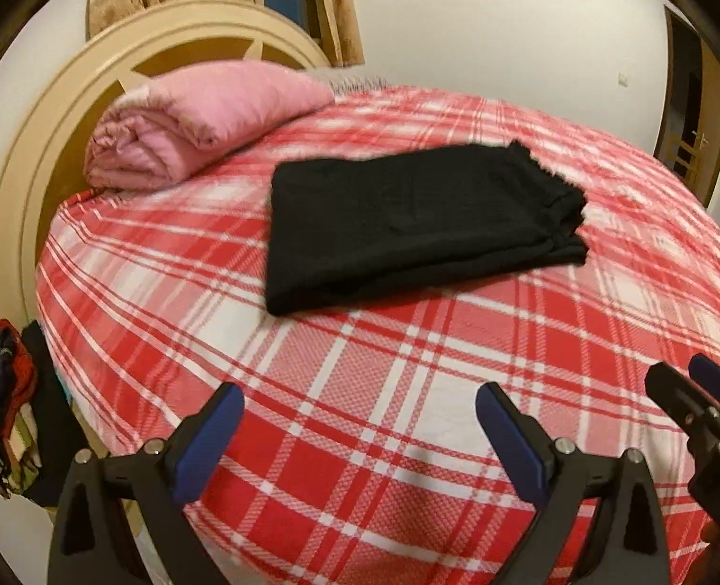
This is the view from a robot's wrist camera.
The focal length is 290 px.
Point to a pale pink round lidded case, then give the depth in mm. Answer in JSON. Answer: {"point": null, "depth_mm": null}
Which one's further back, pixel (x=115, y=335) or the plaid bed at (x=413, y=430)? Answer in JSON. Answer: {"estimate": "pixel (x=115, y=335)"}
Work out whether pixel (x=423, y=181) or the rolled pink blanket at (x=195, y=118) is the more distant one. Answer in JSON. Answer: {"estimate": "rolled pink blanket at (x=195, y=118)"}
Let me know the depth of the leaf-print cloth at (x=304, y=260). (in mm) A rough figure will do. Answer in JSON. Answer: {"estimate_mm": null}
